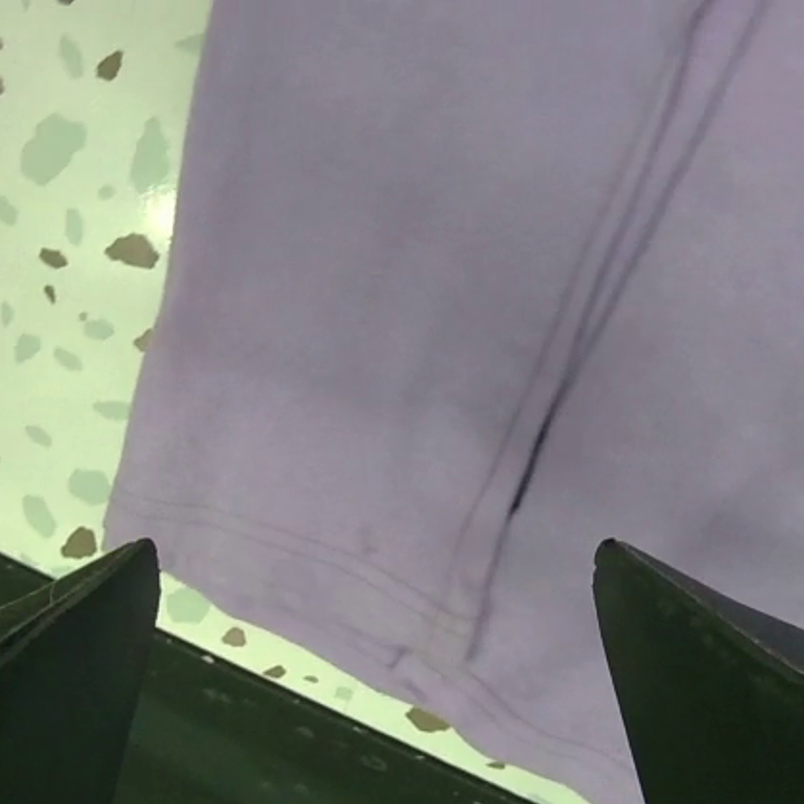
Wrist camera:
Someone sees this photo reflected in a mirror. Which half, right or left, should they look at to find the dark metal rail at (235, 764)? right
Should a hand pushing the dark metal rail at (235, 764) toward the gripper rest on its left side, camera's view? yes
